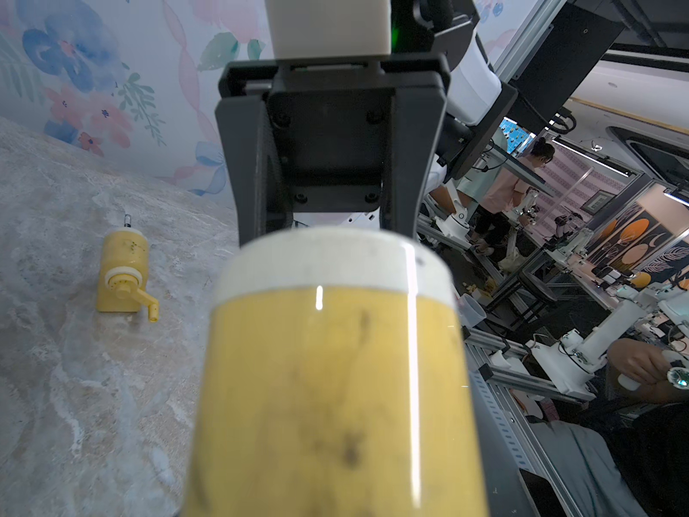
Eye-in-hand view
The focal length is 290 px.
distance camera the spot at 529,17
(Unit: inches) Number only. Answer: 22.4
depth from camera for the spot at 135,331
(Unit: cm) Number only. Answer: 34.3
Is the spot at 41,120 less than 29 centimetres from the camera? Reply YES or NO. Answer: NO
